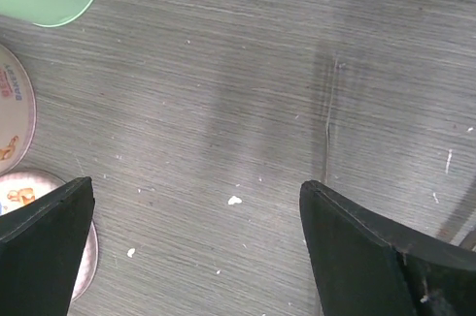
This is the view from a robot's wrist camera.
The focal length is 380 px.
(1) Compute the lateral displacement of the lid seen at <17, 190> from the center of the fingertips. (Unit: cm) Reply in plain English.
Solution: Lining my fingers up with the lid seen at <17, 190> takes a sideways move of 16.6 centimeters to the left.
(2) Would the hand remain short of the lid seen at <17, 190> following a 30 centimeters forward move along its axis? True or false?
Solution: False.
